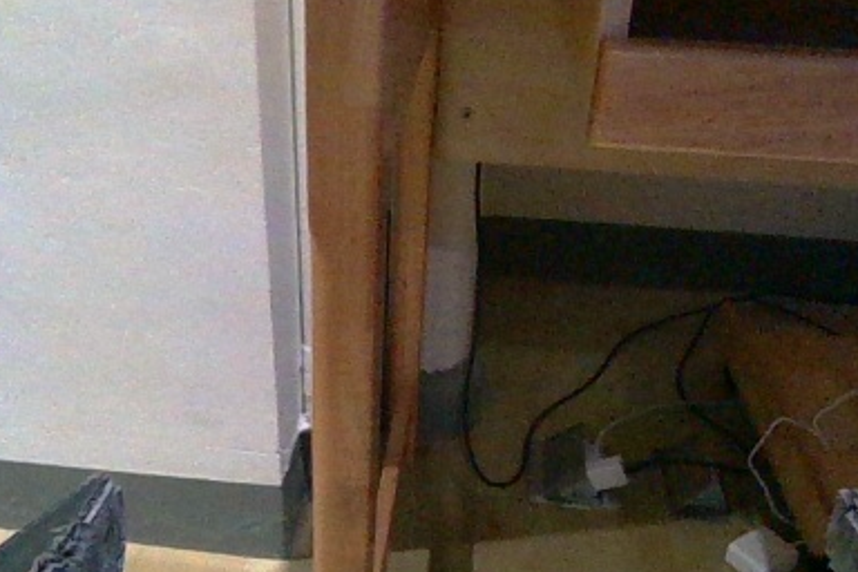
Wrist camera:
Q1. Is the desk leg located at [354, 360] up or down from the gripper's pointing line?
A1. down

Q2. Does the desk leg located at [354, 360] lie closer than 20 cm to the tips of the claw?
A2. no

